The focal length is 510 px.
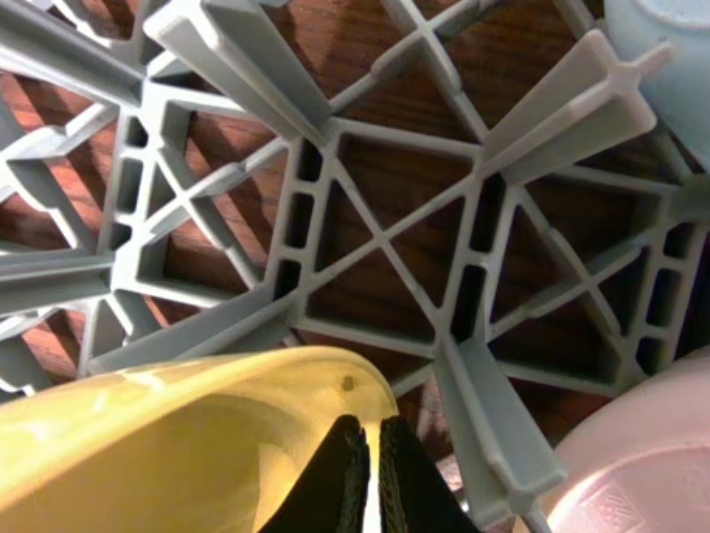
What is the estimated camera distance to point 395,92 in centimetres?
14.1

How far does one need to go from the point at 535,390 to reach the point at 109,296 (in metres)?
0.125

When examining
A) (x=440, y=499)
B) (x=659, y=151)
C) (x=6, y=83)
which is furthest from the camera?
(x=6, y=83)

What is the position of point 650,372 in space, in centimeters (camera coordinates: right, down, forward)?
(8.0, 2.9, 13.5)

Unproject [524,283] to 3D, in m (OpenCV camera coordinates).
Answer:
(0.047, 0.005, 0.139)

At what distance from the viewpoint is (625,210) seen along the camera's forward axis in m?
0.134

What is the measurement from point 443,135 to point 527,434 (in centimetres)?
8.9

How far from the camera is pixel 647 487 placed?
78mm

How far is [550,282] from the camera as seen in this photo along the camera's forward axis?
0.453 feet

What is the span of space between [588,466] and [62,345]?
0.507ft

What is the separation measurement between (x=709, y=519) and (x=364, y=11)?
14.1 cm

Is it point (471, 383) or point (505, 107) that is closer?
point (471, 383)

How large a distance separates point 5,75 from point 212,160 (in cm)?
6.9

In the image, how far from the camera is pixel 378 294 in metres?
0.145

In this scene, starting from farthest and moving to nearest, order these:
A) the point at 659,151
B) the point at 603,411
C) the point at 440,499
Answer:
1. the point at 659,151
2. the point at 603,411
3. the point at 440,499

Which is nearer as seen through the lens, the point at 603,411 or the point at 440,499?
the point at 440,499

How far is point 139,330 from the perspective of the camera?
0.149 meters

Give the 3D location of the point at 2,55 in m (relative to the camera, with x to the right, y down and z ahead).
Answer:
(-0.070, -0.042, 0.100)

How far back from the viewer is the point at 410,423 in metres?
0.148

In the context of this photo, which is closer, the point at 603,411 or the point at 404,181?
the point at 603,411

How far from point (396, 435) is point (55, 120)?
0.144 m

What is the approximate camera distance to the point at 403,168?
0.464ft

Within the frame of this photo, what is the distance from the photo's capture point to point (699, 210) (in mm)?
125
